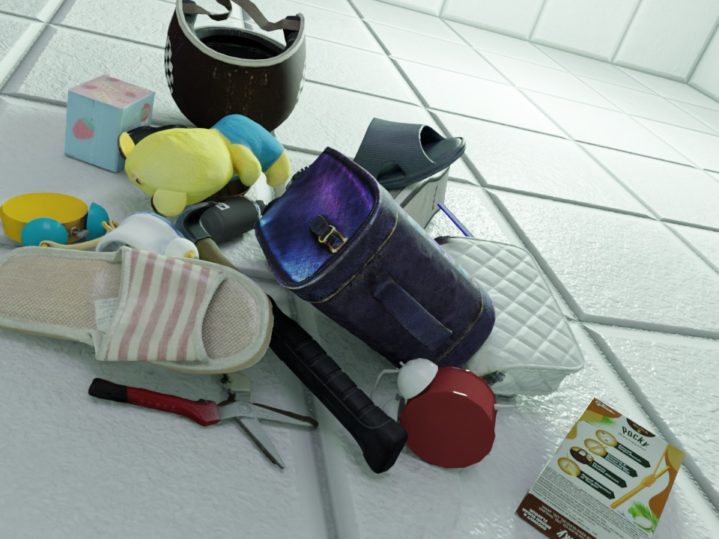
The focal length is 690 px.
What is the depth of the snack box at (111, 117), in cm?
92.3
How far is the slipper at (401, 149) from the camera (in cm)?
94.0
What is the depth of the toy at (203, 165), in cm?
84.8
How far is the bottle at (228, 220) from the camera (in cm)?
85.1
